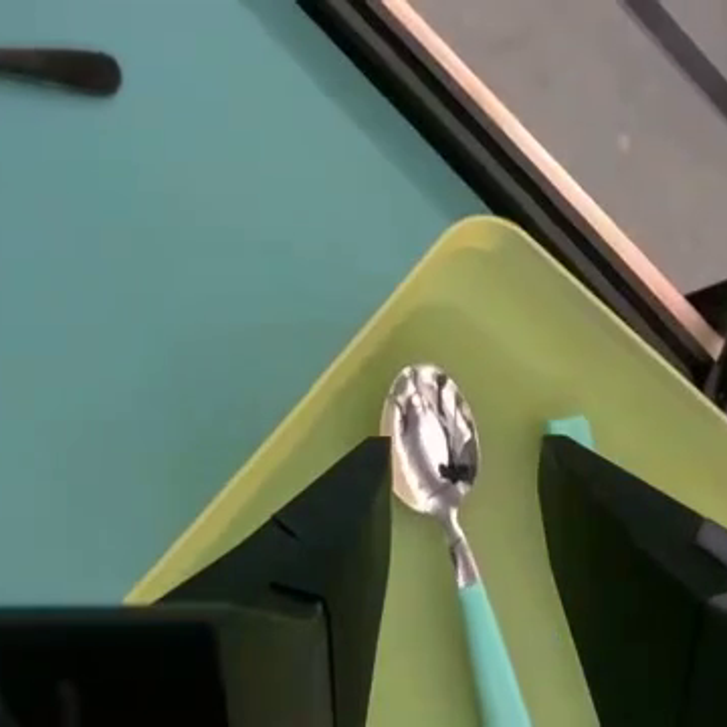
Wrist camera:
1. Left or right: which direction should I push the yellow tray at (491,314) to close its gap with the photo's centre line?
left
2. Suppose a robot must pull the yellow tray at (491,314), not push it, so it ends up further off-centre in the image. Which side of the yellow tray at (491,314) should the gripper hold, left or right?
right
